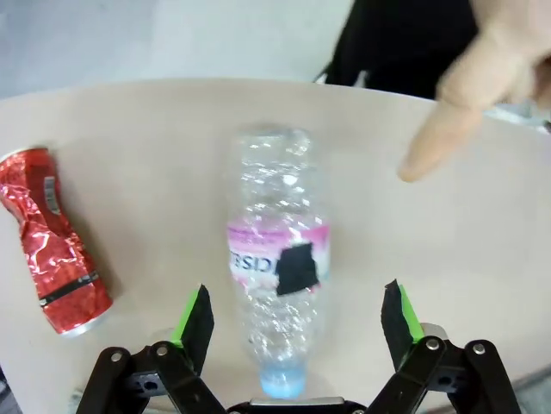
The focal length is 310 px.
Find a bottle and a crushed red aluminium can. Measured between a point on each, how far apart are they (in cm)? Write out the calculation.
Bottle: at (278, 228), depth ≈ 15.4 cm
Crushed red aluminium can: at (73, 297), depth ≈ 16.3 cm
Gap in the image plane ≈ 13.8 cm
Depth gap = 16.3 − 15.4 = 0.9 cm
Total distance = √(gap in the image plane² + depth gap²) = √(13.8² + 0.9²) = 13.8 cm
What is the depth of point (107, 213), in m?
0.20
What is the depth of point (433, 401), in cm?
24.3
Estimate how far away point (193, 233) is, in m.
0.20
